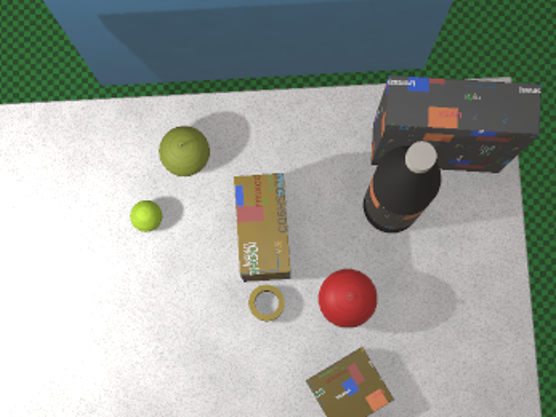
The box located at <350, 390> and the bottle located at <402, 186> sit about 30.4cm from each other.
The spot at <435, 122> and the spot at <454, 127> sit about 2.2cm from each other.
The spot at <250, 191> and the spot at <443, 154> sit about 24.7cm from each other.
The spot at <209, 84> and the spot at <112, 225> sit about 92.1cm from each other.
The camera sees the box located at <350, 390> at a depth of 118.6cm.
